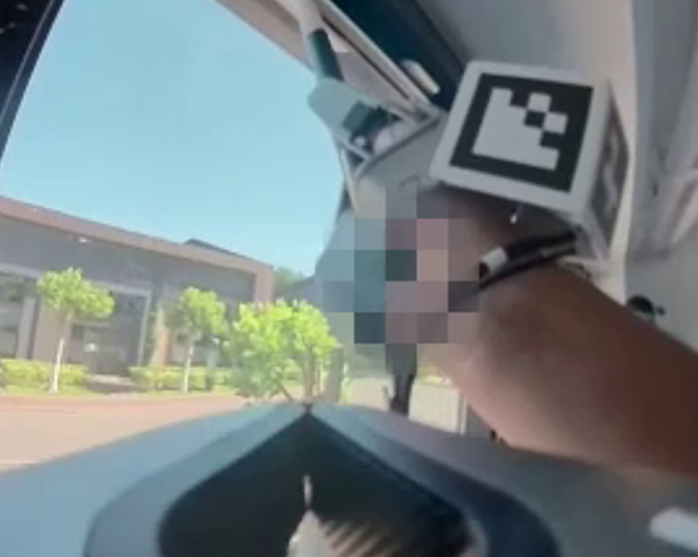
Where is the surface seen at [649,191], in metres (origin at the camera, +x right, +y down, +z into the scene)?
(1.488, -0.376, 1.703)

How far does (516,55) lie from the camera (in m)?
0.570

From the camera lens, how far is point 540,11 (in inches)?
18.44

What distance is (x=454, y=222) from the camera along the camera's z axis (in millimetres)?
171

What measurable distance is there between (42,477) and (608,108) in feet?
0.661

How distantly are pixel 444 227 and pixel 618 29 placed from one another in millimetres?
592

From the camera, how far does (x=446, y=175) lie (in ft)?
0.503

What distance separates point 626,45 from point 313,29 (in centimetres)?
56.0

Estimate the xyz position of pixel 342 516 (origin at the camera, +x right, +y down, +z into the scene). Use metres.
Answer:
(0.000, 0.063, 0.098)

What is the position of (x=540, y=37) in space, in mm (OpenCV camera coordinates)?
(310, -361, 522)

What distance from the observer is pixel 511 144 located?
0.144 metres

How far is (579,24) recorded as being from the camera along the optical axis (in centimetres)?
48.2

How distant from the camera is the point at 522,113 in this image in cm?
14.4

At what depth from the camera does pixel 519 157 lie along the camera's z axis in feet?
0.467

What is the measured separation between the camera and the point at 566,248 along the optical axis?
15.4cm
